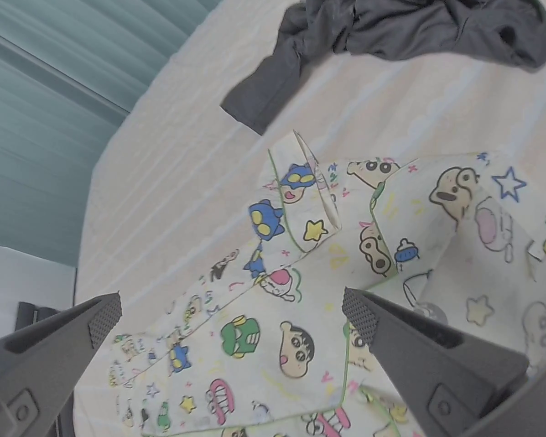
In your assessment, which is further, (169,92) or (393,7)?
(169,92)

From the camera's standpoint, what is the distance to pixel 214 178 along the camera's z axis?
0.368 meters

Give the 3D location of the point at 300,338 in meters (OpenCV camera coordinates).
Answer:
(0.027, 0.109, 0.210)

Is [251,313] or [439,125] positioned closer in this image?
[439,125]

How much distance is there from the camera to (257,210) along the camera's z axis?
0.846ft

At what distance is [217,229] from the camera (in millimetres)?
326

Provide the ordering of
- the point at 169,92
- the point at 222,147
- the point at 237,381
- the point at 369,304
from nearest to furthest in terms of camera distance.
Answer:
the point at 369,304, the point at 237,381, the point at 222,147, the point at 169,92

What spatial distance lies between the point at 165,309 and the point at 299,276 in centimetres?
22.6

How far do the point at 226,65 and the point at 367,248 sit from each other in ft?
1.668

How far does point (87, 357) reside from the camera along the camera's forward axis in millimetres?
61

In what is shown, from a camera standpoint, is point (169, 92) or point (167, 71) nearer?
point (169, 92)

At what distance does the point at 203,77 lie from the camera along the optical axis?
1.764ft

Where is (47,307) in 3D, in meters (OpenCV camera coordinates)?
(-1.796, 0.840, 1.370)

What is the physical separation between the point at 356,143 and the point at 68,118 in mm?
1567

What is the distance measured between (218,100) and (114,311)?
467mm

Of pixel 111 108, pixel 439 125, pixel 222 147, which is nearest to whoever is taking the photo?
pixel 439 125

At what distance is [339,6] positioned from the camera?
211 mm

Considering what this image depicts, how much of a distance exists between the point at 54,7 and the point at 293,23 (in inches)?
52.24

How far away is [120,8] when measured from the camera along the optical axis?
72.7cm

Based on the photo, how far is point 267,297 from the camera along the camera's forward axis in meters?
0.241

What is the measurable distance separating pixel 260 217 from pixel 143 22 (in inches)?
51.88

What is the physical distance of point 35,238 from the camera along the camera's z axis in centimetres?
139.4

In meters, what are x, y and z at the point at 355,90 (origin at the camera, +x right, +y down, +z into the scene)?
(0.104, -0.147, 0.254)
